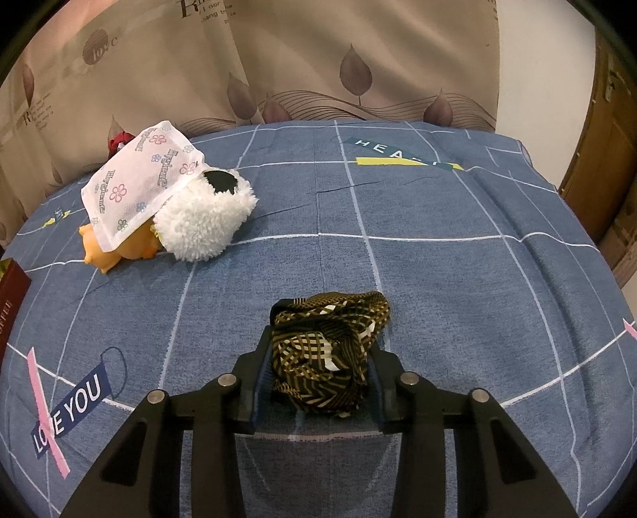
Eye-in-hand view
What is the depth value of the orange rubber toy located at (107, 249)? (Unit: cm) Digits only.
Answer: 12
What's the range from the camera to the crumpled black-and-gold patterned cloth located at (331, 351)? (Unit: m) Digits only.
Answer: 0.09
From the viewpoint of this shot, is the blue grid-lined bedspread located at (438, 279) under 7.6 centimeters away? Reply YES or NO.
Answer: NO
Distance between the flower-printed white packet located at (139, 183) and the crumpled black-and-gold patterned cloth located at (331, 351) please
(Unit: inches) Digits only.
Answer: 6
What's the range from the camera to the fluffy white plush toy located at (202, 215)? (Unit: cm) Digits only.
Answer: 14
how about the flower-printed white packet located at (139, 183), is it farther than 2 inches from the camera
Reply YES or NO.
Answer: YES
